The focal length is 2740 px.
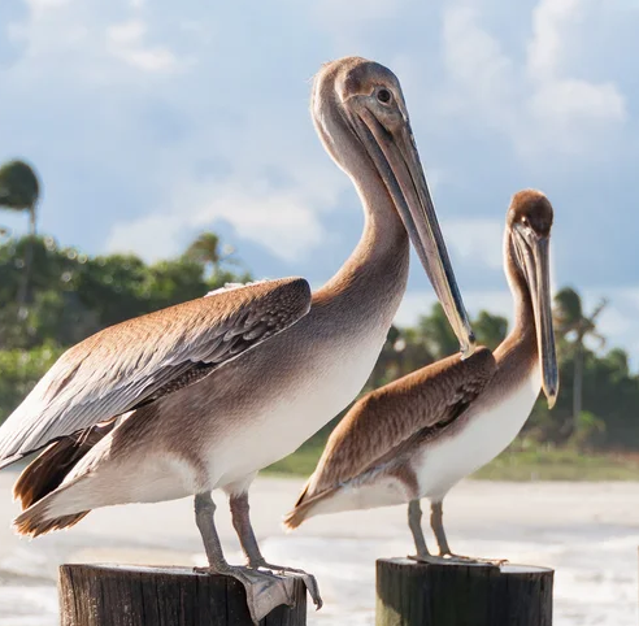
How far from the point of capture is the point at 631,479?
62239 mm

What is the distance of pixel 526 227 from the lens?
10.7 meters

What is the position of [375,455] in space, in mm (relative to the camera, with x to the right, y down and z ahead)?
(204, 513, 9881)

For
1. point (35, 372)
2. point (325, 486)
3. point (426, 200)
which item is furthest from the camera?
point (35, 372)

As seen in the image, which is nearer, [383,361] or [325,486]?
[325,486]

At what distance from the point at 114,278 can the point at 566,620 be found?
191ft

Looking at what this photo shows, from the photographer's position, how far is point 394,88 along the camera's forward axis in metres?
7.17

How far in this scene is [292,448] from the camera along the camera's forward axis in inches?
256

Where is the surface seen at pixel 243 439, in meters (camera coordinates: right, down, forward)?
(-0.17, 0.29, 6.29)

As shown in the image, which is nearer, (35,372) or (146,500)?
(146,500)

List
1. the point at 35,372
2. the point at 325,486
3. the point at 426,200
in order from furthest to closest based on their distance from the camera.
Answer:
the point at 35,372
the point at 325,486
the point at 426,200

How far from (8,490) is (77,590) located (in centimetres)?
3086

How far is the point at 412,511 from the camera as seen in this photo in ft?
32.2

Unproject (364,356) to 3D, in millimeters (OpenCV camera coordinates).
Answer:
(107, 103, 6515)

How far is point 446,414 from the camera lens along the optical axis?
9.99 m

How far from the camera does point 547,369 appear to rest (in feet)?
32.9

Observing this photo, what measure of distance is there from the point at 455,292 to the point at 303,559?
18.9 metres

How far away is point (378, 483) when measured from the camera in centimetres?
998

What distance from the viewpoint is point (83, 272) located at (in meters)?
77.3

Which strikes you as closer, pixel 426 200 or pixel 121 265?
pixel 426 200

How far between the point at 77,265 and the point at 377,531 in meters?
47.0

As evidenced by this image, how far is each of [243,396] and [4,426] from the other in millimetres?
576

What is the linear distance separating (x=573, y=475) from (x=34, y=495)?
182 feet
